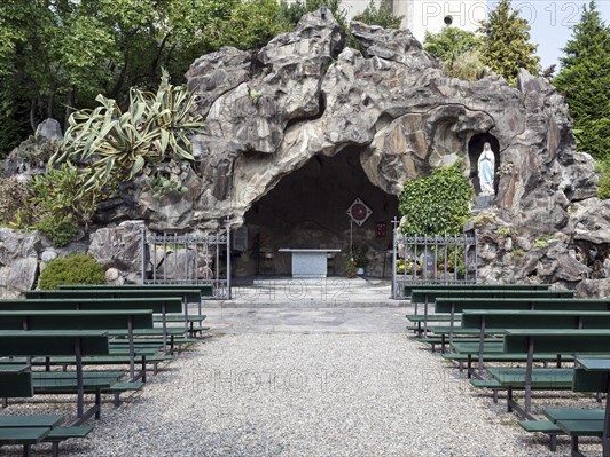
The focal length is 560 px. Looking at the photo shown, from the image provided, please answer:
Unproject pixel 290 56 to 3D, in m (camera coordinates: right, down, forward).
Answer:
(-0.43, -5.10, 16.67)

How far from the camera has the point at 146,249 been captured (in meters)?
14.6

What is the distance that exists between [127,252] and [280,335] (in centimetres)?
650

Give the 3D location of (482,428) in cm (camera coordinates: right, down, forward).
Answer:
(155, 176, 493)

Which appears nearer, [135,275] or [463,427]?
[463,427]

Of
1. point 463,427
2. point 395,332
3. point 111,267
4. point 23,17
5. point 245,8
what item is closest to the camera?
point 463,427

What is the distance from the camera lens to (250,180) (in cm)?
1678

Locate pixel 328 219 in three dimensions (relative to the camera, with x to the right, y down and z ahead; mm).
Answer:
(948, -371, 22703)

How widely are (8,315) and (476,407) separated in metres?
4.78

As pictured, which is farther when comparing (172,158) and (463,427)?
(172,158)

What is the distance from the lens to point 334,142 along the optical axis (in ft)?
53.9

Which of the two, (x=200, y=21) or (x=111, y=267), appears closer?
(x=111, y=267)

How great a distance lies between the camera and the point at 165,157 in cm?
1590

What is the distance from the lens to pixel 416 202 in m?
16.3

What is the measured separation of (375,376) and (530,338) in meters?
2.45

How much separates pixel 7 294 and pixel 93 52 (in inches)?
321

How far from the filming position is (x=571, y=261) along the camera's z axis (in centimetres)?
1453

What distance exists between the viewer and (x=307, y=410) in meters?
5.39

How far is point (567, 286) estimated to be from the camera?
14.5m

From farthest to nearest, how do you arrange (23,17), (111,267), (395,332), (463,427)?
(23,17) > (111,267) > (395,332) > (463,427)

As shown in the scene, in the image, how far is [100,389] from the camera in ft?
17.0

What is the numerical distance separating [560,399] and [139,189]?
490 inches

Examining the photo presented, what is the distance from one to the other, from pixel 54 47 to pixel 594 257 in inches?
688
